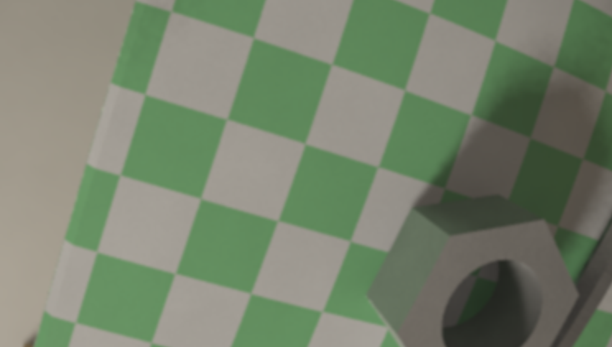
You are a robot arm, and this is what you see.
At what distance from the camera does the spot at pixel (456, 132) appear in cm? Roughly is fine. Seen from the camera, the spot at pixel (456, 132) lies at a depth of 15 centimeters.
Could you tell me how far apart the spot at pixel (283, 150) and the nut at (505, 316) really are in cm? Roughly is fine. distance from the spot at pixel (283, 150) to the nut at (505, 316) is roughly 7 centimeters
Which lies at the greater depth: the spot at pixel (41, 259) or the spot at pixel (283, 150)? Measured from the camera, the farther of the spot at pixel (41, 259) and the spot at pixel (283, 150) is the spot at pixel (41, 259).
what is distance between the spot at pixel (537, 69) and the spot at pixel (147, 196)
Measure in cm. Roughly is fine. The 3D distance between the spot at pixel (537, 69) and the spot at pixel (147, 196) comes to 9 centimeters.
Determine the distance from the spot at pixel (41, 259) to the spot at pixel (456, 132). Measure in cm. Roughly is fine. Measured point to point, the spot at pixel (41, 259) and the spot at pixel (456, 132) are 77 centimeters apart.
How far off is the spot at pixel (537, 69) from whoever took this picture in cm? Roughly is fine. The image puts the spot at pixel (537, 69) at a depth of 16 centimeters.
Depth of the nut at (505, 316) from the viewer in cm? Roughly is fine. The nut at (505, 316) is at a depth of 16 centimeters.
